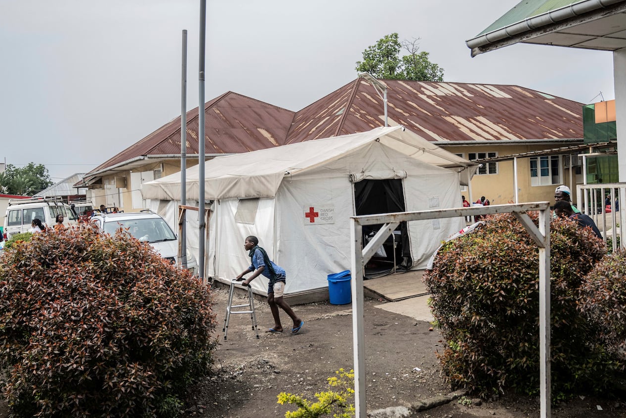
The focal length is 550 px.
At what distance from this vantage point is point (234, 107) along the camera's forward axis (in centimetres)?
2636

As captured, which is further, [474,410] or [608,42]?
[608,42]

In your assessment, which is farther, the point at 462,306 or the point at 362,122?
the point at 362,122

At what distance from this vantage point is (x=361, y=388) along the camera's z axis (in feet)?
12.6

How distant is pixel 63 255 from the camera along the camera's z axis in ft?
17.6

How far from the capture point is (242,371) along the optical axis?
6549 mm

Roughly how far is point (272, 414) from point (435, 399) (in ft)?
5.10

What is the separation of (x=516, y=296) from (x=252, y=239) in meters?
4.54

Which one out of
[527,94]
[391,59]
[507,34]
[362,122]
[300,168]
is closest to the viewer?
[507,34]

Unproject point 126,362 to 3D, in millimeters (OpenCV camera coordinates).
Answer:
(-1604, 1317, 4711)

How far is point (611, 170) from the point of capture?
36.8 ft

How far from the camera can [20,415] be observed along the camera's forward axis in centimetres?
484

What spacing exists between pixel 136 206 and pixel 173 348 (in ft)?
70.2

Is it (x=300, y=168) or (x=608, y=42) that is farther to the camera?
(x=300, y=168)

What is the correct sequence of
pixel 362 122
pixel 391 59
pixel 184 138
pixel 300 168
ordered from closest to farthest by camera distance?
pixel 300 168
pixel 184 138
pixel 362 122
pixel 391 59

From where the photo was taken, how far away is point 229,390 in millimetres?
5928

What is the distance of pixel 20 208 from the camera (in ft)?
66.5

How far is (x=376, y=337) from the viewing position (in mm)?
7999

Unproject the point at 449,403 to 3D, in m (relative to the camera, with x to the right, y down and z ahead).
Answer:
(1.30, 1.86, 5.29)

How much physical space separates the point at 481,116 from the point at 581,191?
1839 cm

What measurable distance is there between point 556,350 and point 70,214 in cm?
2074

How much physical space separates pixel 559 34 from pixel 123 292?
5.55m

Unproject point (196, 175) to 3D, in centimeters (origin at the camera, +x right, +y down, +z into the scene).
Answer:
(-334, -97, 1557)
